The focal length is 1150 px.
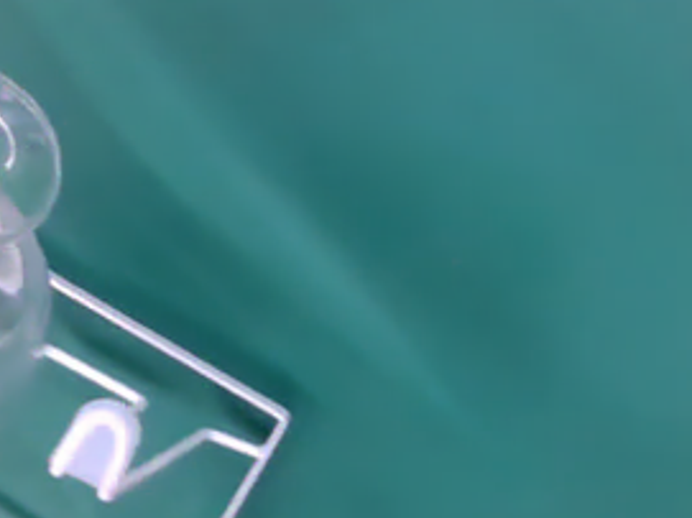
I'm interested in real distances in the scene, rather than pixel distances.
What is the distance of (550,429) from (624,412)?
32 mm

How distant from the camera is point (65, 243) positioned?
19.56 inches

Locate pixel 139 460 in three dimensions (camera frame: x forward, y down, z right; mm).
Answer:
(491, 86, -88)

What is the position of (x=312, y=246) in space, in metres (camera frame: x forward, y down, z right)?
(0.486, -0.005, -0.014)

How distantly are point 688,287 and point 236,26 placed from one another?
0.22 metres

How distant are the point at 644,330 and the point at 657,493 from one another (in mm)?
69

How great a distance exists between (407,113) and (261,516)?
181 millimetres

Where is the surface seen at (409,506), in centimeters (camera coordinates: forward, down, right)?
(48.2, 10.5, 2.7)

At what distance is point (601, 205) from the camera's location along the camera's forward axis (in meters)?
0.48

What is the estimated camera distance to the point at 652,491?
474 millimetres

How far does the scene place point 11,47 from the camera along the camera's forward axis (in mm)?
496

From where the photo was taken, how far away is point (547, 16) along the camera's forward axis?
47.7 centimetres

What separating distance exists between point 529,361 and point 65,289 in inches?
7.79

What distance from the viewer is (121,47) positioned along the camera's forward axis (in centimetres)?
49.2

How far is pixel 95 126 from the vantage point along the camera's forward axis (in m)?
0.49

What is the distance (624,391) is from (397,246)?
0.371ft

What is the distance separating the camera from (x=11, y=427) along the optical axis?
0.49 metres

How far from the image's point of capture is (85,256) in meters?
0.49
